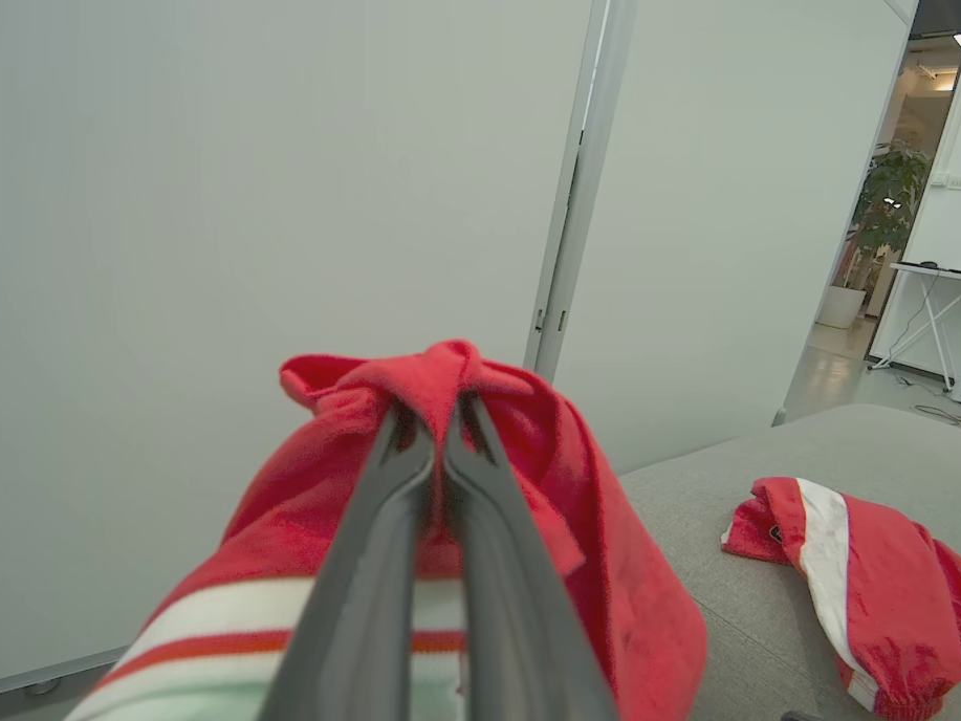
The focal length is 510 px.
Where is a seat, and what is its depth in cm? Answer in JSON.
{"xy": [852, 439], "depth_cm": 82.2}
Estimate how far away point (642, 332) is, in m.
0.954
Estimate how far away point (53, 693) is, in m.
0.593
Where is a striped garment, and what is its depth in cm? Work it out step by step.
Pixel: (882, 577)
Opposite edges: (765, 478), (959, 680)
Apparent size = √((959 − 765)² + (680 − 478)²) = 280 px
True size ≈ 21.6 cm
Distance = focal length × true size ÷ apparent size = 510 × 21.6 ÷ 280 = 39.3 cm
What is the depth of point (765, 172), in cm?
100.1
